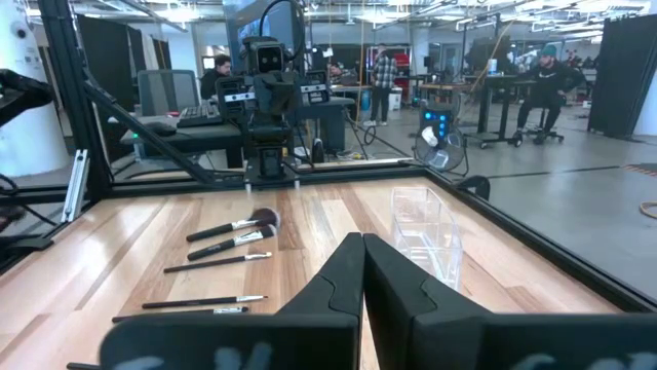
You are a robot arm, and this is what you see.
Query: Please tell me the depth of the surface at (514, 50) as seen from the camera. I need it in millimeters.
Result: The depth is 4122 millimeters.
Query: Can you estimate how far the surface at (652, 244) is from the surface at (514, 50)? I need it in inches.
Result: ~114.2 inches
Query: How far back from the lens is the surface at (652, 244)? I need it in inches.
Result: The surface at (652, 244) sits about 82.6 inches away.
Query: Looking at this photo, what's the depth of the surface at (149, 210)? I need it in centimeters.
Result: 63.1 centimeters, roughly.
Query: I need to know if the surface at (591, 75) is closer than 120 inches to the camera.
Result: no
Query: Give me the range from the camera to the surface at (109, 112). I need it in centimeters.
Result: Maybe 63.7 centimeters.
